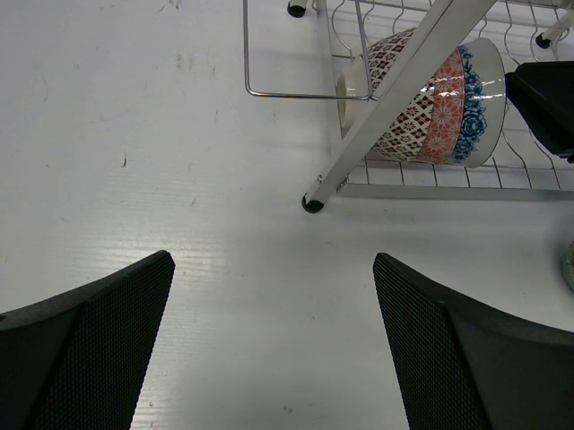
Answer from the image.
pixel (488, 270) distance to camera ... 0.388 metres.
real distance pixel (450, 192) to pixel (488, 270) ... 0.097 metres.
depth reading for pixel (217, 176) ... 0.362 metres.
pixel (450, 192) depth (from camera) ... 0.391 metres.
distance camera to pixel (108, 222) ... 0.329 metres.
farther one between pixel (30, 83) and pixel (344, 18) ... Pixel (344, 18).
